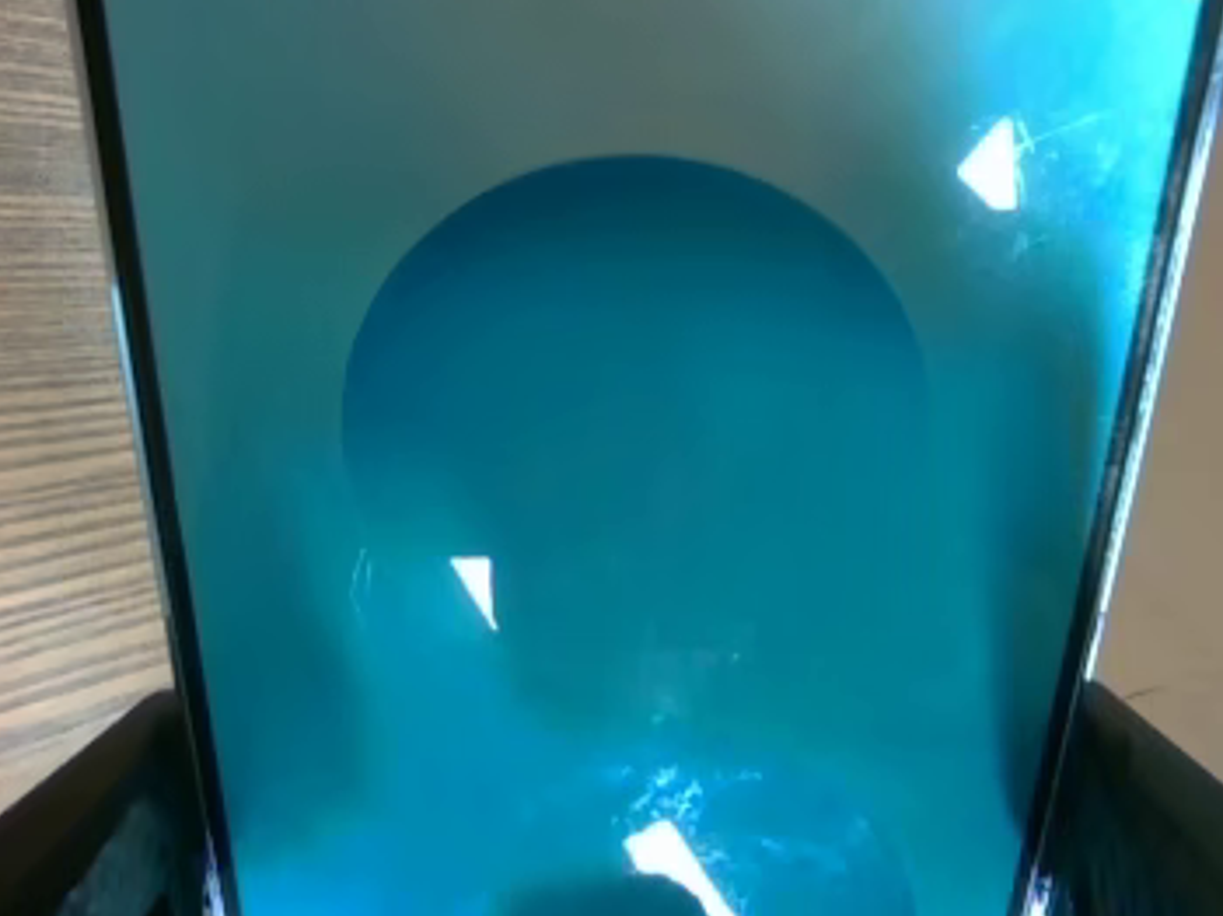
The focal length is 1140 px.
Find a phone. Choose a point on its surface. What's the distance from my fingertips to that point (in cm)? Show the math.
Where the fingertips would meet: pixel (614, 750), depth ≈ 9.5 cm
Phone: pixel (648, 43), depth ≈ 7.1 cm
Ahead = object depth − fingertip depth = 7.1 − 9.5 = -2.4 cm
Right of the fingertips ≈ 0.2 cm
Down from the fingertips ≈ -5.3 cm
Straight-line distance = √(ahead² + right² + down²) = √((-2.4)² + 0.2² + (-5.3)²) = 5.8 cm
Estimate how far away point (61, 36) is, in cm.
17.8
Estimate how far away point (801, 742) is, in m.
0.088
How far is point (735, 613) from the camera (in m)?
0.084
